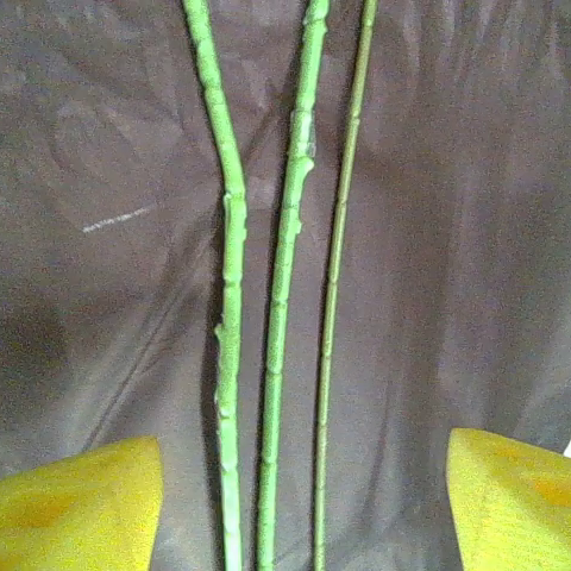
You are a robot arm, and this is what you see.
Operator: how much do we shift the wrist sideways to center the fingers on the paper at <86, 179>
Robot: 4.7 cm left.
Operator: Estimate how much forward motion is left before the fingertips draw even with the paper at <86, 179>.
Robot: 3.2 cm.
